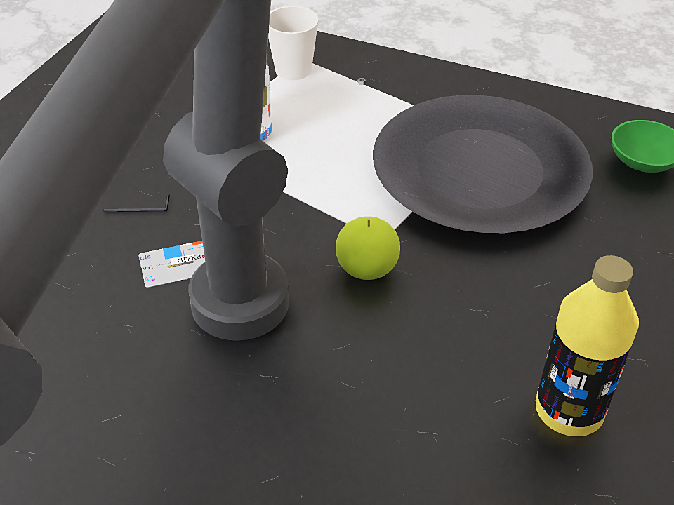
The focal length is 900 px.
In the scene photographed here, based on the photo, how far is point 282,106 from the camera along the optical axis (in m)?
1.20

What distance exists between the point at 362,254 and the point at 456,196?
0.19 metres

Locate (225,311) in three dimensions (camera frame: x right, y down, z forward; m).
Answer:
(-0.111, 0.059, 0.898)

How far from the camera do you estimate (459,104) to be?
117.9 centimetres

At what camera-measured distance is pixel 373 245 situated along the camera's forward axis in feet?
3.06

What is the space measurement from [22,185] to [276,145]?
26.27 inches

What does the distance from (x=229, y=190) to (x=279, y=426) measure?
0.23m

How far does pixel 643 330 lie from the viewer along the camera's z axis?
92.7 cm

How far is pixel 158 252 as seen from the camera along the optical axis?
1005 mm

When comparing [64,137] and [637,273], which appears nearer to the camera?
[64,137]

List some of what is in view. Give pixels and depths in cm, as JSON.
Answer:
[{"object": "card", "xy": [171, 264], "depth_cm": 99.2}, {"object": "hex key", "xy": [141, 209], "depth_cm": 105.2}]

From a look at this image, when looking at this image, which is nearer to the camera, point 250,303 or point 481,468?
point 481,468

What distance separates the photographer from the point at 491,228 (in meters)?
1.01

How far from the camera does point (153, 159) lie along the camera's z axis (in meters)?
1.12

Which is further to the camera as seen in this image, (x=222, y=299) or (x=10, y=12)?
(x=10, y=12)

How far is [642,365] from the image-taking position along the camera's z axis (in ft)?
2.93

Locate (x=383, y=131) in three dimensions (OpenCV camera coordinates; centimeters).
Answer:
(5.9, -15.3, 113.3)

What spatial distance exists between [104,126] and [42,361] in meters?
0.44
